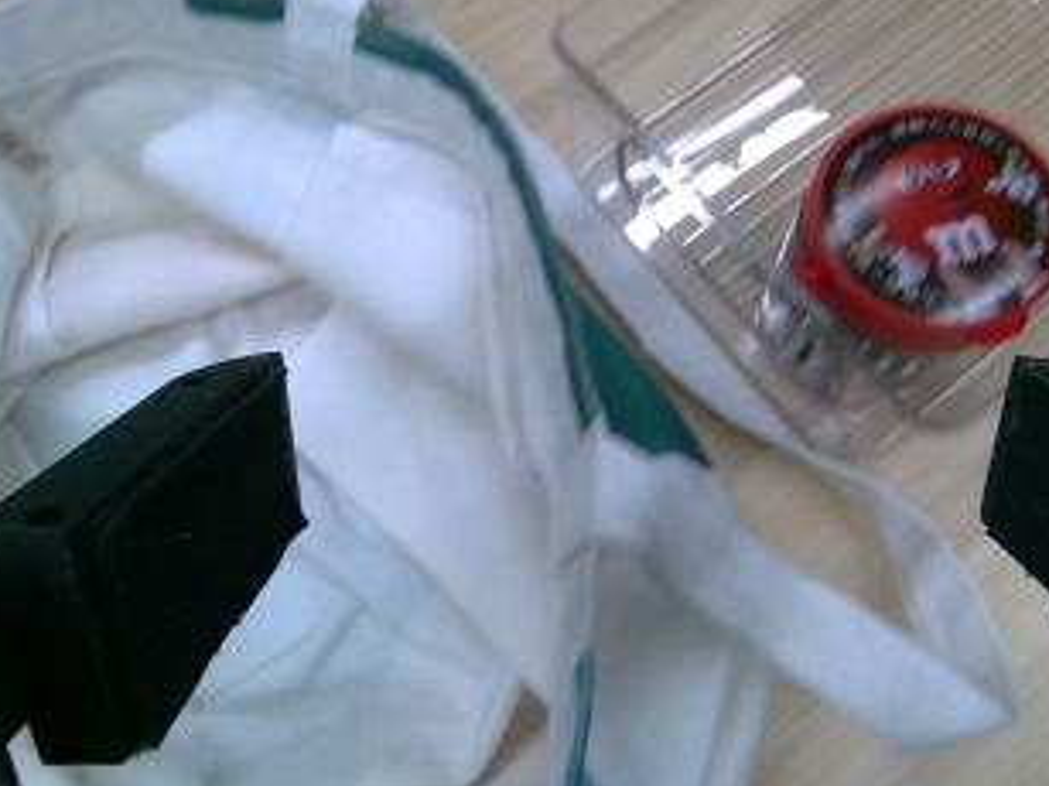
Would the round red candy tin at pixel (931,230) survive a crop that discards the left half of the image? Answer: yes
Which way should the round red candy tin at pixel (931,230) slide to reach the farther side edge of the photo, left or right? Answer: left
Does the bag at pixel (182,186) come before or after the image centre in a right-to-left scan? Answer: after
